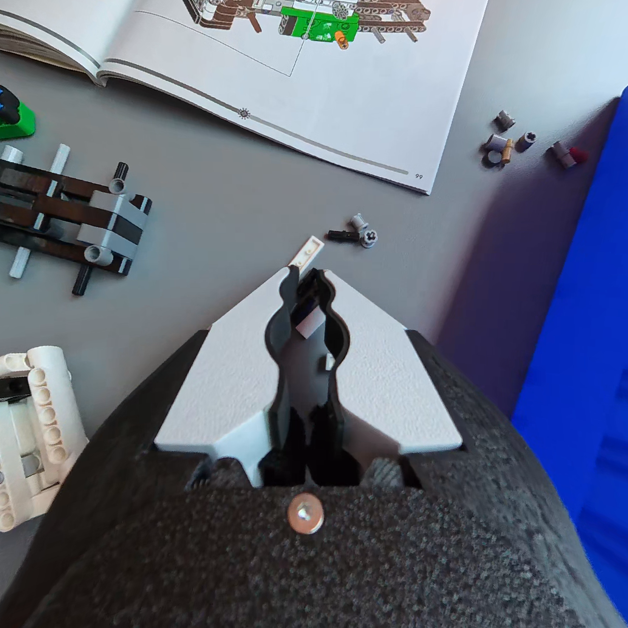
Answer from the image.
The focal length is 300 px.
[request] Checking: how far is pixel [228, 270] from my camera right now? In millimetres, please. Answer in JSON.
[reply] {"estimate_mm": 156}
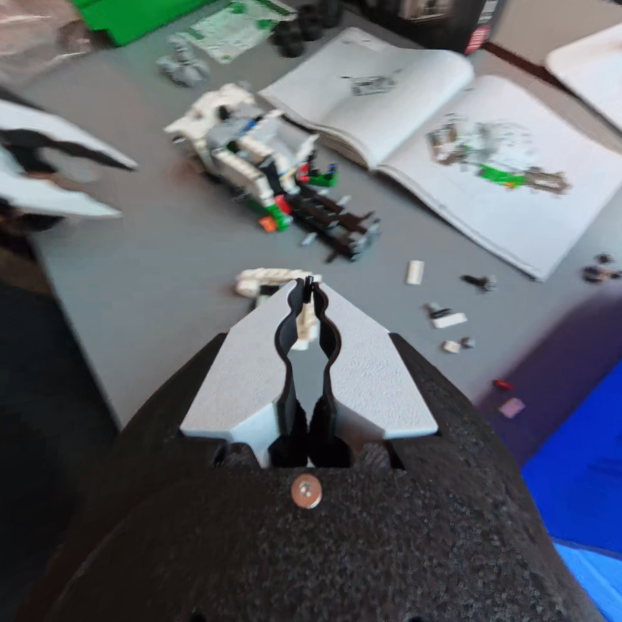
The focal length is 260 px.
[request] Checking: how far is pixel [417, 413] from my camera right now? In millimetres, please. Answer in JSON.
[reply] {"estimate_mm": 68}
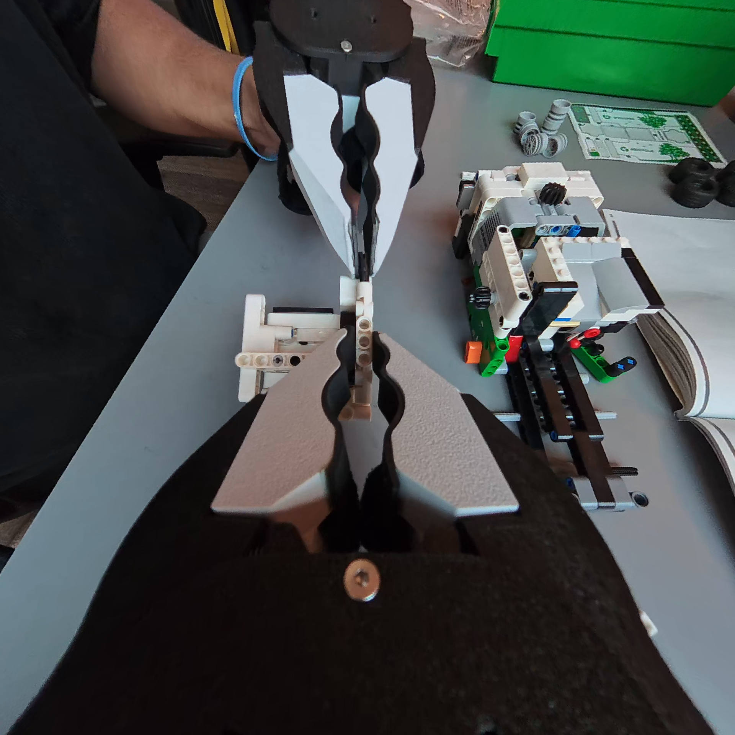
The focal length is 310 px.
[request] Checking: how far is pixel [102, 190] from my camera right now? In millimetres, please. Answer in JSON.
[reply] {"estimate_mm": 247}
